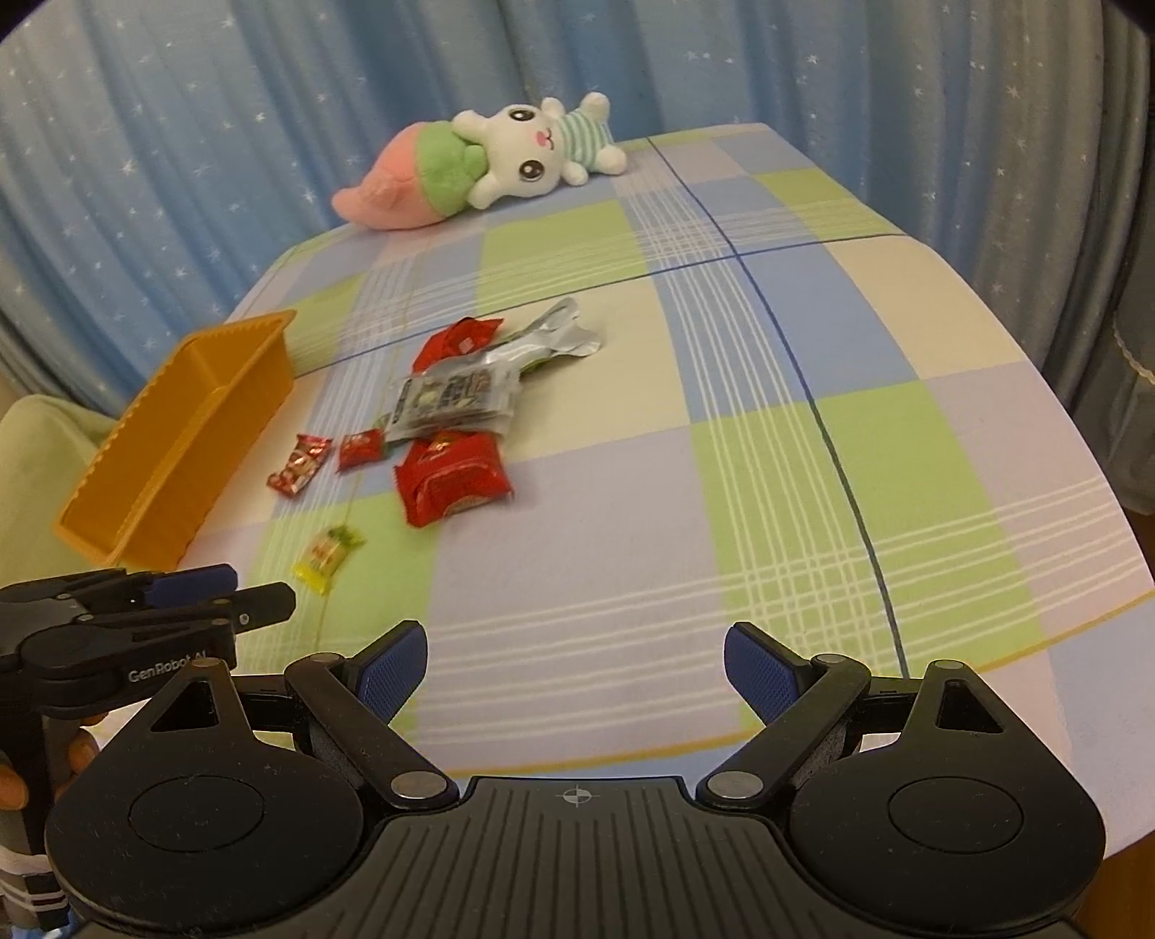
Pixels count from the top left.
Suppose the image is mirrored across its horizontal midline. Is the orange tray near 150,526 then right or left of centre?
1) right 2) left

2) left

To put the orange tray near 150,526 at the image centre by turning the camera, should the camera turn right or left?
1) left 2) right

1) left

